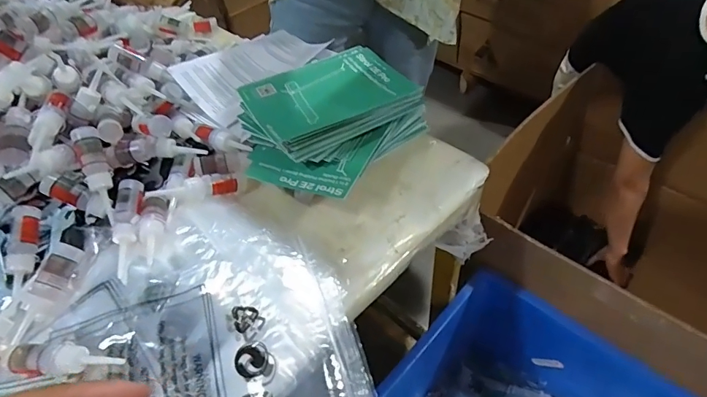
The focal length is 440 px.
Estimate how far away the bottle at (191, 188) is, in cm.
51.1
